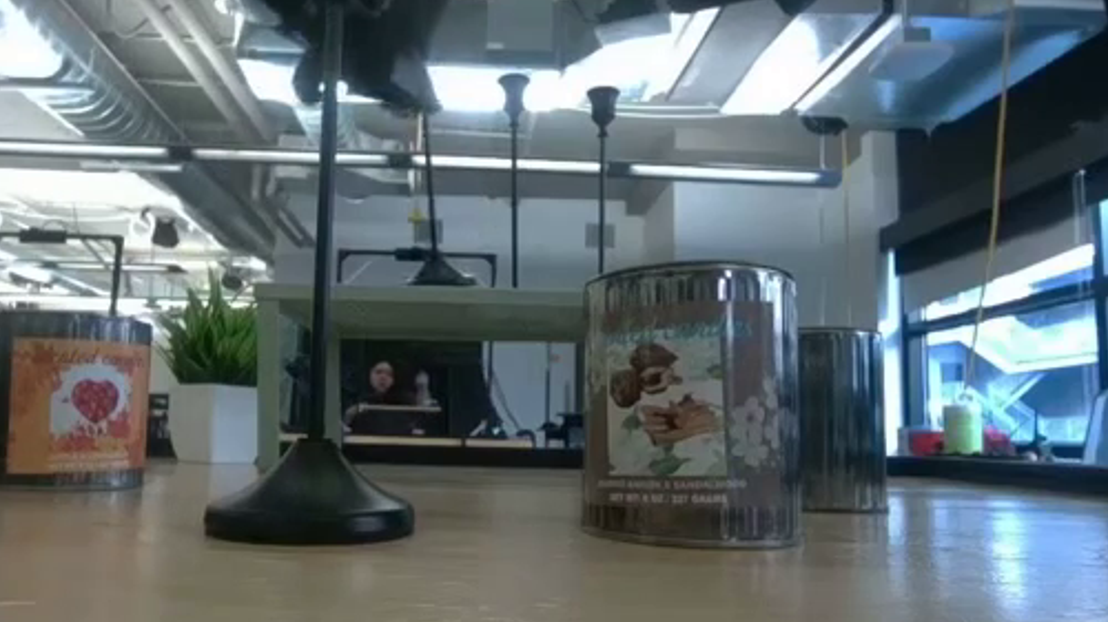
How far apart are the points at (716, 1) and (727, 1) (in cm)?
0.9
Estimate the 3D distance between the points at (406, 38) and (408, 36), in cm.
0.3
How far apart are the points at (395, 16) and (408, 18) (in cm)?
1.2
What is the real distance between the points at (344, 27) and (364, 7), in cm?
2.4
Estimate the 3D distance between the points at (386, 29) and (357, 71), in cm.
8.5
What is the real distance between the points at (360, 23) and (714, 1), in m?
0.278
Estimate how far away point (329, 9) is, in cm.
54.8
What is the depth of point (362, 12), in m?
0.561
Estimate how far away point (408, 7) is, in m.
0.515
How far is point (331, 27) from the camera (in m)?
0.556
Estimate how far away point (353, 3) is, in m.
0.556
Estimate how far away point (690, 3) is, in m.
0.410
